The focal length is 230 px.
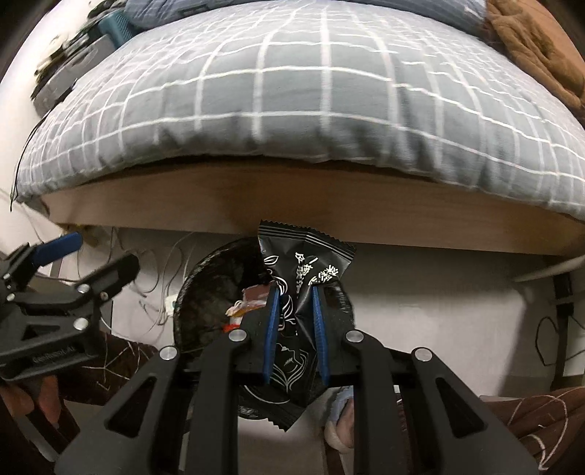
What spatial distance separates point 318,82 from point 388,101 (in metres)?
0.052

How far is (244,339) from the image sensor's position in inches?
2.86

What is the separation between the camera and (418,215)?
0.838 ft

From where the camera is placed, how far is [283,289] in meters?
0.116

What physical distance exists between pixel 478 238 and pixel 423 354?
34.6 cm

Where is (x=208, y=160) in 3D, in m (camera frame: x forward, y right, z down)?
(0.215, -0.094, -0.082)

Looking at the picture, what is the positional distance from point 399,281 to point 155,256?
0.754 m

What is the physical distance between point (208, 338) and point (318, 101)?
409 mm

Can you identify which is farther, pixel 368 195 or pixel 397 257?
pixel 397 257

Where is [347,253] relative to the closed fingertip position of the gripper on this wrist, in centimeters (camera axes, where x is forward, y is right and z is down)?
(-0.2, 2.7, -2.8)

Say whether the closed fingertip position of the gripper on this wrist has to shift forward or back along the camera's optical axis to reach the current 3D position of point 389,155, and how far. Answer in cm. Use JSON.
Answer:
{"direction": "forward", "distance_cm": 2.6}

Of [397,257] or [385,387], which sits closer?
[385,387]

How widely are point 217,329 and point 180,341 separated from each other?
118mm

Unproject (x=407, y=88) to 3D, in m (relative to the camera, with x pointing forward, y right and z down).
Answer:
(0.127, 0.083, -0.113)

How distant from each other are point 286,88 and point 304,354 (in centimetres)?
16.6

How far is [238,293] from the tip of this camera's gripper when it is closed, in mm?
368

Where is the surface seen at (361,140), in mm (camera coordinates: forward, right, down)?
(147, 46, -71)

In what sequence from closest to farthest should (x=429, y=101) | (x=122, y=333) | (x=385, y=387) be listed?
1. (x=385, y=387)
2. (x=429, y=101)
3. (x=122, y=333)

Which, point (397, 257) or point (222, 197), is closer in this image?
point (222, 197)

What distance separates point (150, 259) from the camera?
63.5 centimetres

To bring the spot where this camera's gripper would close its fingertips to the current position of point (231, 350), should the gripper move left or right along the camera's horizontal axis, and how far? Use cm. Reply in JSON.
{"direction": "left", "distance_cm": 2.3}

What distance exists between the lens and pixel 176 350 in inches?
2.48

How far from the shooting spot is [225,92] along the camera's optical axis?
13.7 centimetres

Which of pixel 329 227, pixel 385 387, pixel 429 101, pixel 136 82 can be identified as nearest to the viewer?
pixel 385 387

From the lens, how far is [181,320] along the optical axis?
0.317 m

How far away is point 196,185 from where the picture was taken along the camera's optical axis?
0.243 metres

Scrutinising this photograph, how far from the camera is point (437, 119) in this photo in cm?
13.1
